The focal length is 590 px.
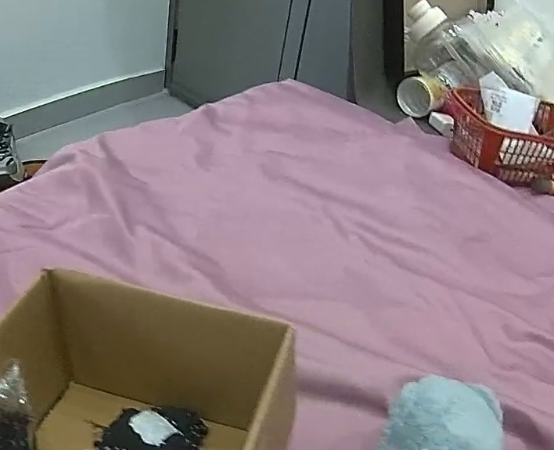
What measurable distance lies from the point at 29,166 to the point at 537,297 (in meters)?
1.234

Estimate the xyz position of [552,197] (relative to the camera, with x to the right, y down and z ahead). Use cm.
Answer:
(34.5, -4.5, 67.5)

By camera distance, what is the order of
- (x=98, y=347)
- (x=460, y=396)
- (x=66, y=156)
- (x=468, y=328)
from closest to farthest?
(x=460, y=396) → (x=98, y=347) → (x=468, y=328) → (x=66, y=156)

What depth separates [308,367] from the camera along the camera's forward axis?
0.372 m

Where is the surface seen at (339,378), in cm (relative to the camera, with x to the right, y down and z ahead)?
(4.1, 9.9, 36.7)

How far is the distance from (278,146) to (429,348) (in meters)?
0.291

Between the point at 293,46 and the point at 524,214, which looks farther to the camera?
the point at 293,46

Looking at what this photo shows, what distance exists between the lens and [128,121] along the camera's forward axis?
1.622 m

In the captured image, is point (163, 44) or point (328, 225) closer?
point (328, 225)

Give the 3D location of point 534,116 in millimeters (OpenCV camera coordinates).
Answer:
(346, -157, 726)

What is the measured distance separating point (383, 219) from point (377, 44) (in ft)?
1.310

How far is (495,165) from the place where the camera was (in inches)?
26.44

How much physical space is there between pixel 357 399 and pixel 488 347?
130mm

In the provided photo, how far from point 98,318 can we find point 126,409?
5.7 centimetres

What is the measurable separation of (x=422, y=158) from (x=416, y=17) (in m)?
0.279

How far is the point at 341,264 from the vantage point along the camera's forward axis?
1.595 feet

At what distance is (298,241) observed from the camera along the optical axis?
0.503 m

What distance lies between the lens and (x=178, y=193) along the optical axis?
1.757 ft

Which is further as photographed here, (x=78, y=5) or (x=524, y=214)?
(x=78, y=5)

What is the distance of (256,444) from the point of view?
23.2 cm

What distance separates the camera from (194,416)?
32.9 centimetres

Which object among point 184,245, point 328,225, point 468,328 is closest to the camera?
point 468,328

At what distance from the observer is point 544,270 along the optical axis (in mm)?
522
